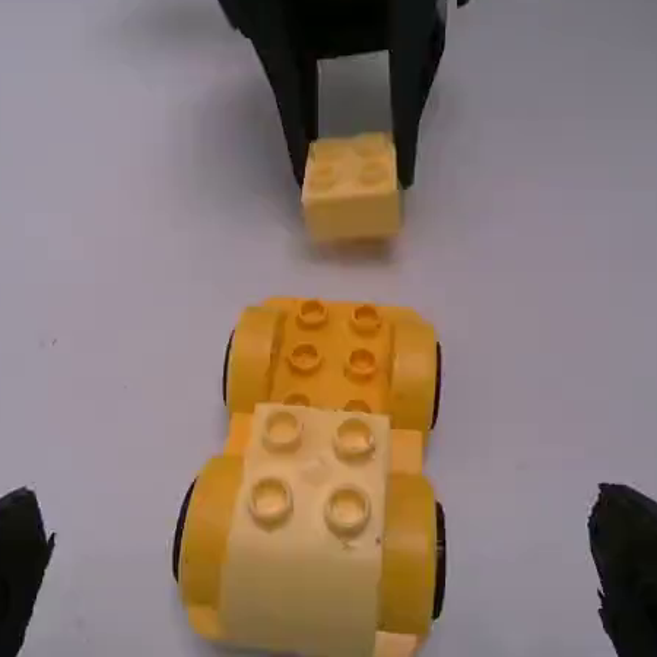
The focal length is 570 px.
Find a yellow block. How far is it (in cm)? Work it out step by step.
Location: (352, 200)
Edges: (344, 139), (355, 238)
Apparent size = √((355 - 344)² + (238 - 139)²) = 100 px
Actual size ≈ 3.7 cm
Depth = focal length × actual size / apparent size = 570 × 3.7 / 100 = 21.1 cm
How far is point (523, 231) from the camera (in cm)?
22.7
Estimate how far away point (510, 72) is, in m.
0.300
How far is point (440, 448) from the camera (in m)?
0.170
